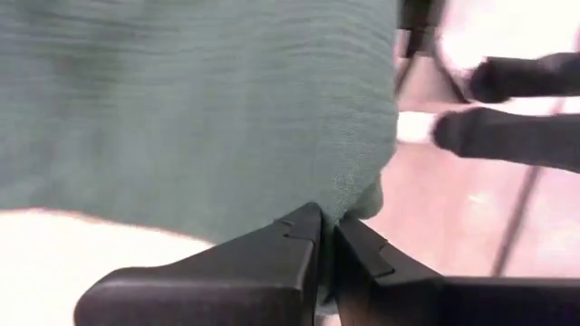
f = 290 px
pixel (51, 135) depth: 0.156 m.
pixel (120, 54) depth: 0.148 m.
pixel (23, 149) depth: 0.154 m.
